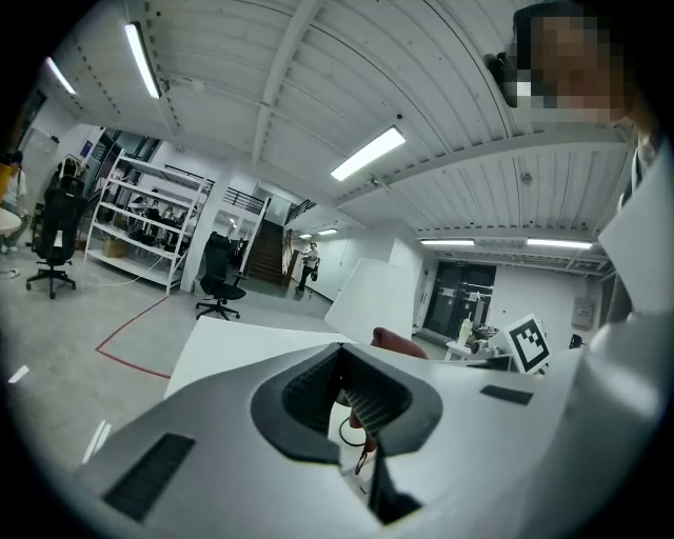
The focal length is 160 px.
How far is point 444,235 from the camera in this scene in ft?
10.626

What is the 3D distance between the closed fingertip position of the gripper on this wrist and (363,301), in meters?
0.220

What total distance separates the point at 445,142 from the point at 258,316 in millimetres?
3757

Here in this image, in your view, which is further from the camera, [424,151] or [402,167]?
[402,167]

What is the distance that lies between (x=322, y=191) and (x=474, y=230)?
3.456 meters

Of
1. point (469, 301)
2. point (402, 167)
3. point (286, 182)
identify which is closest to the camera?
point (402, 167)

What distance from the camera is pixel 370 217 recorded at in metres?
4.001

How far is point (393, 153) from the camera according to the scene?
1.837 meters

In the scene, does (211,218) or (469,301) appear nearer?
(211,218)

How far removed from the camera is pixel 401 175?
6.856ft

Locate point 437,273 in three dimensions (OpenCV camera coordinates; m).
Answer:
(3.173, 0.153, 4.530)

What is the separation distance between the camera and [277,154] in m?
2.484

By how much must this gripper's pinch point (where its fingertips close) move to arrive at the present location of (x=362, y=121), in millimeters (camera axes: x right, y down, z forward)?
(301, -1818, 1379)

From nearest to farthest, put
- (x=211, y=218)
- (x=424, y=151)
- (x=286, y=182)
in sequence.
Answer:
1. (x=424, y=151)
2. (x=211, y=218)
3. (x=286, y=182)

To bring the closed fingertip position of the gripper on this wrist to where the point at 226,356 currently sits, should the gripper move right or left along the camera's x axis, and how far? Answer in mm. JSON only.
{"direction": "left", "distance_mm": 332}

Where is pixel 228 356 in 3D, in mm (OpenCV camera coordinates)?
(-321, 260, 379)

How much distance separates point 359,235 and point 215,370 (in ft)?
15.073

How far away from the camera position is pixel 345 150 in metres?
2.050

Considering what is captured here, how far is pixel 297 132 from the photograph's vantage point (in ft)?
6.179

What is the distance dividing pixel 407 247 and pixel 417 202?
1.314m

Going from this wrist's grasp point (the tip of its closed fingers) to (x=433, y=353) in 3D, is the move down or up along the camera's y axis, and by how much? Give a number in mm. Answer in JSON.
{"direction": "down", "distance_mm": 1892}

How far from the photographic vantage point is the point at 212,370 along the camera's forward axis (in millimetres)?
299

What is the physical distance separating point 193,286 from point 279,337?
2.945m

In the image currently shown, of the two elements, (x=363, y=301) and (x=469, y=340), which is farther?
(x=469, y=340)

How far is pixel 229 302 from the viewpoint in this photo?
2617 millimetres

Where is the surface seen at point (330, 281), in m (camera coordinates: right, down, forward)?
(-0.225, 0.434, 5.147)

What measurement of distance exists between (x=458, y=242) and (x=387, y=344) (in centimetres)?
352.9
